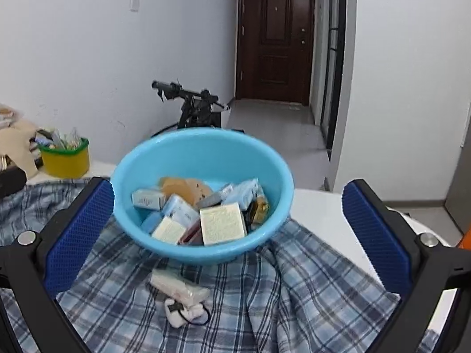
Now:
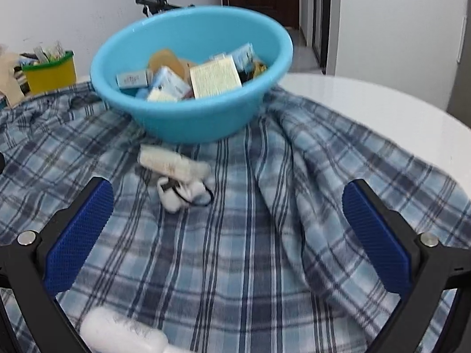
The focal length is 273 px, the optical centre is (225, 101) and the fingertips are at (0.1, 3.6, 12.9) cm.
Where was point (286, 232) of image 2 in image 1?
out of view
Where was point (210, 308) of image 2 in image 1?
out of view
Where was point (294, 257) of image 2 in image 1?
out of view
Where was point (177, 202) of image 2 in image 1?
[180, 321]
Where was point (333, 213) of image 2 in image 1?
[305, 341]
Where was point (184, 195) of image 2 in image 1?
[187, 316]
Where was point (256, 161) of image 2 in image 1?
[249, 291]
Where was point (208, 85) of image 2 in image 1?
[215, 229]
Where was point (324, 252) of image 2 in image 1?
out of view
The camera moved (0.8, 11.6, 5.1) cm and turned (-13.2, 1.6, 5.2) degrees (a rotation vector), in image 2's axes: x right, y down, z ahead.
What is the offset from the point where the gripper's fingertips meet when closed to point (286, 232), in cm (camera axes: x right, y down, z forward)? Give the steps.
Match in image 1: out of view, so can't triangulate
Depth ≈ 23.0 cm
Right of the camera ≈ 5.7 cm
Down from the camera ≈ 12.3 cm
Offset = (right, down, depth) - fingertips = (5.7, 12.3, 23.0) - (0.1, 3.6, 12.9) = (5.6, 8.7, 10.1) cm
Would closing now pinch that exact spot? no
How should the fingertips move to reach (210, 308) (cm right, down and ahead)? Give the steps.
Match in image 1: out of view, so can't triangulate
Depth ≈ 17.6 cm
Right of the camera ≈ -1.2 cm
Down from the camera ≈ 16.9 cm
Offset = (right, down, depth) - fingertips = (-1.2, 16.9, 17.6) - (0.1, 3.6, 12.9) = (-1.3, 13.3, 4.7) cm
Would closing now pinch that exact spot? no
